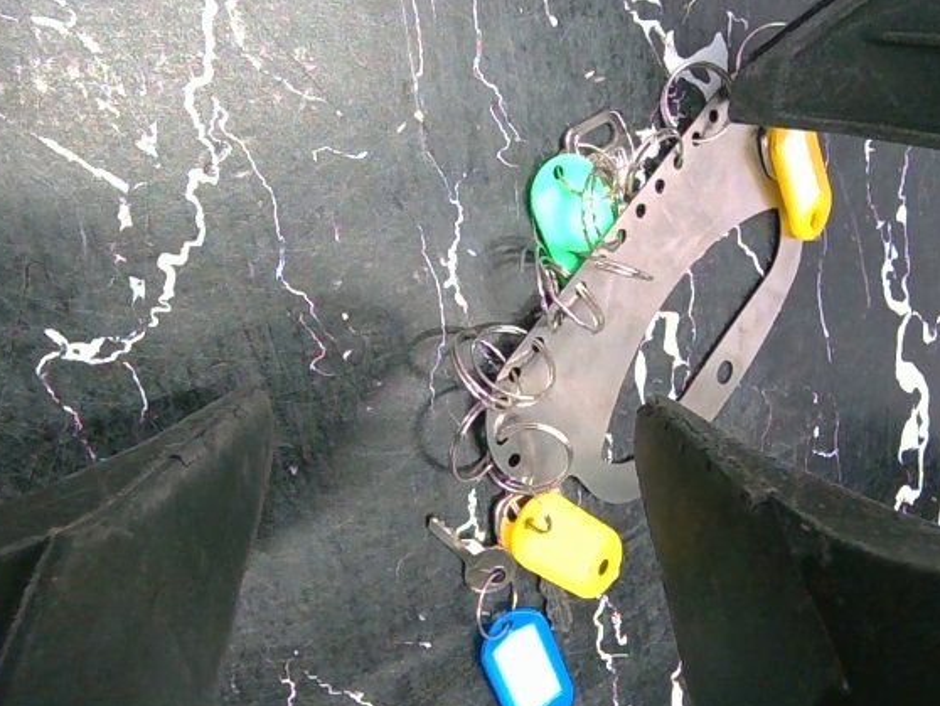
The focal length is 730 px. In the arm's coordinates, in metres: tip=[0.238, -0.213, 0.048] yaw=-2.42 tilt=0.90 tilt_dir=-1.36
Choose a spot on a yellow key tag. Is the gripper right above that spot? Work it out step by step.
Yellow key tag: pixel (556, 538)
Where the gripper would land: (378, 374)
Gap right in the picture ~ 0.052 m
Gap up in the picture ~ -0.051 m
Picture right, in the arm's axes = (cos(yaw), sin(yaw)) = (cos(-2.42), sin(-2.42)) = (-0.751, -0.661)
Picture up, in the arm's axes = (-sin(yaw), cos(yaw)) = (0.661, -0.751)
Move = gap right * picture right + gap up * picture up = 0.052 * (-0.751, -0.661) + (-0.051) * (0.661, -0.751) = (-0.073, 0.004) m
Target = tip + move = (0.238, -0.213) + (-0.073, 0.004) = (0.165, -0.209) m
Distance to move = sqrt((-0.073)**2 + 0.004**2) = 0.073 m
Lined up (within 0.02 m)? 0.073 >= 0.02, so no
